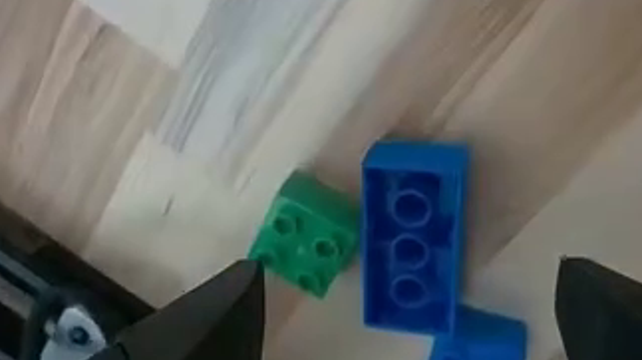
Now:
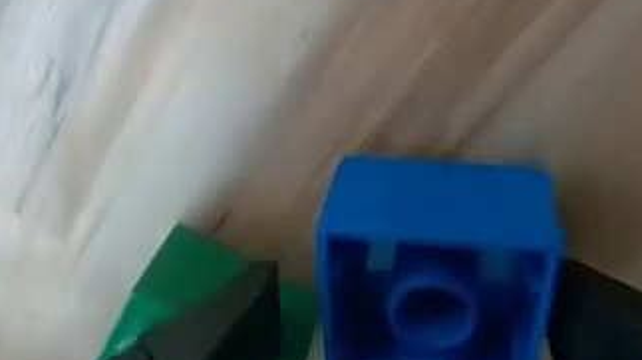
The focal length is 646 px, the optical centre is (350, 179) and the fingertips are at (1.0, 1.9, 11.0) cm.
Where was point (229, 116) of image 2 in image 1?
[321, 122]
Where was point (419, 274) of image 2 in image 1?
[407, 188]
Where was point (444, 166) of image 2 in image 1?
[422, 145]
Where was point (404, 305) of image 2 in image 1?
[398, 204]
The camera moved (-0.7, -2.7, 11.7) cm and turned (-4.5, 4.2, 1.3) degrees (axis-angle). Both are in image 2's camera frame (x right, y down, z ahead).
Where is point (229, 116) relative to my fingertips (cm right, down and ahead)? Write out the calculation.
Match in image 1: (321, 122)
Lens distortion: small
With the camera's turn undone = (321, 122) rotated by (4.5, -4.2, -1.3) degrees = (271, 71)
Parallax in y = 71 - 116 = -45 px
Pixels from centre = 71 - 179 = -108 px
Depth = (focal length × move down - pixels from centre × move ahead) / parallax = (646 × (-2.7) - (-108) × 11.7) / (-45) = (-1744.2 - (-1263.6)) / (-45) = -480.6 / (-45) = 10.7 cm
Right of the camera = (x - centre x) × depth / focal length = (229 - 350) × 10.7 / 646 = -2.0 cm
Down from the camera = (y - centre y) × depth / focal length = (116 - 179) × 10.7 / 646 = -1.0 cm
Offset = (right, down, depth) - fingertips = (-2.0, -1.0, 10.7) - (1.0, 1.9, 11.0) = (-3.0, -2.9, -0.3) cm
Would the fingertips close on that exact spot? no
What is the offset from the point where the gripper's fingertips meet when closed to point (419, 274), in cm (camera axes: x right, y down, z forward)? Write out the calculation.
Match in image 1: (407, 188)
Lens distortion: small
With the camera's turn undone = (407, 188) rotated by (4.5, -4.2, -1.3) degrees = (359, 136)
Parallax in y = 136 - 274 = -138 px
Pixels from centre = 136 - 179 = -43 px
Depth = (focal length × move down - pixels from centre × move ahead) / parallax = (646 × (-2.7) - (-43) × 11.7) / (-138) = (-1744.2 - (-503.1)) / (-138) = -1241.1 / (-138) = 9.0 cm
Right of the camera = (x - centre x) × depth / focal length = (419 - 350) × 9.0 / 646 = 1.0 cm
Down from the camera = (y - centre y) × depth / focal length = (274 - 179) × 9.0 / 646 = 1.3 cm
Offset = (right, down, depth) - fingertips = (1.0, 1.3, 9.0) - (1.0, 1.9, 11.0) = (0.0, -0.6, -2.0) cm
Would the fingertips close on that exact spot? maybe
